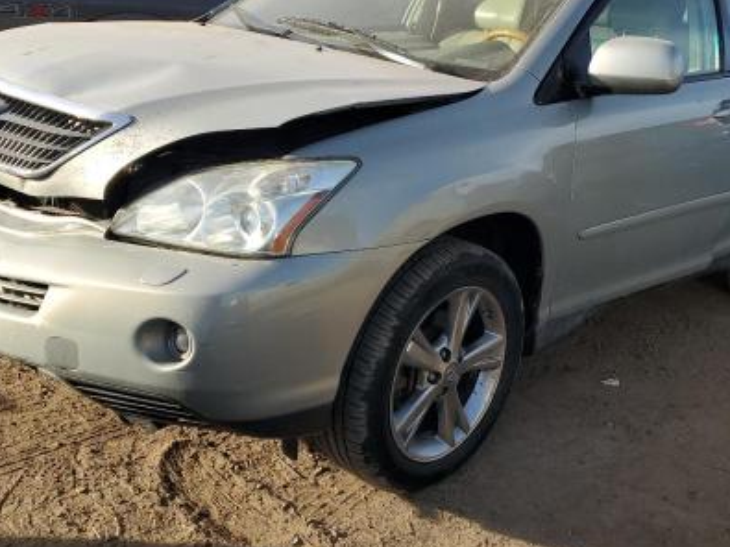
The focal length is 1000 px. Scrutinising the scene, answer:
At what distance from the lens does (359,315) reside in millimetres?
2705

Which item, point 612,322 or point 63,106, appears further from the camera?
point 612,322

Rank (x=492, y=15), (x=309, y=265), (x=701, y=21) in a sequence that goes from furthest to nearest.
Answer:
1. (x=701, y=21)
2. (x=492, y=15)
3. (x=309, y=265)

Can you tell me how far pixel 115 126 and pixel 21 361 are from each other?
67 cm

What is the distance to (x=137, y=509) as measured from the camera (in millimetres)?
2979

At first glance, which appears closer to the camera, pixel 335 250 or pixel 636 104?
pixel 335 250

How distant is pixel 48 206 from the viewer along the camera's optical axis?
2.83 meters

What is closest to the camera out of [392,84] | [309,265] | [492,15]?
[309,265]

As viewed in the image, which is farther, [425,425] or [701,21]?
[701,21]

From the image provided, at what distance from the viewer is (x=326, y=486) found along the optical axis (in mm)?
3187

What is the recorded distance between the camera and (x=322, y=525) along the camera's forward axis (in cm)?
298

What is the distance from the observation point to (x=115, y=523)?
289 cm

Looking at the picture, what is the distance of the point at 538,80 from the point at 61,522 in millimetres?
1985

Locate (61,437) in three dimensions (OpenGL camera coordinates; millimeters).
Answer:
(-989, -533, -3329)

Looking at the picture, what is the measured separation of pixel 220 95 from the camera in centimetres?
280

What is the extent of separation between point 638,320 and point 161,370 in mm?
3056

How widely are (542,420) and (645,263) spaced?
76 centimetres

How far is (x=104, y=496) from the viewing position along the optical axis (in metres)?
3.02

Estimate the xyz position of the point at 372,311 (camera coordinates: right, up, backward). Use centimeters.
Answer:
(2, -10, -278)

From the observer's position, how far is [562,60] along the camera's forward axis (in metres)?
3.33

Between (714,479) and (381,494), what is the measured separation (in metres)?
1.21

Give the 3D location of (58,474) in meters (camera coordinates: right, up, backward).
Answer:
(-0.93, -0.61, -3.11)

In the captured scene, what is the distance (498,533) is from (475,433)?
1.23ft
